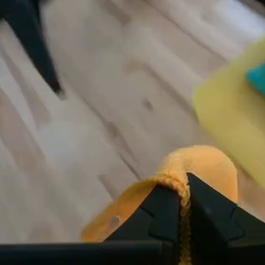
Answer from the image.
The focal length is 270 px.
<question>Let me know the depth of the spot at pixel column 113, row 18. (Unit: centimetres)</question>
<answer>52.8</answer>
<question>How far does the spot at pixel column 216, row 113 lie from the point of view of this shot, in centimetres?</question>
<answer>39.7</answer>
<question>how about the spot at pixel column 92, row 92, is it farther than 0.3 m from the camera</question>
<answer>yep</answer>
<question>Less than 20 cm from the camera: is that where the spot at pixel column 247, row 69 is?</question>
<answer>nope</answer>
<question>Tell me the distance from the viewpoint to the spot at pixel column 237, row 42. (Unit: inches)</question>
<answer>17.5</answer>
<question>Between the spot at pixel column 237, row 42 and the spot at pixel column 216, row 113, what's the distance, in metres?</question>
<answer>0.142</answer>
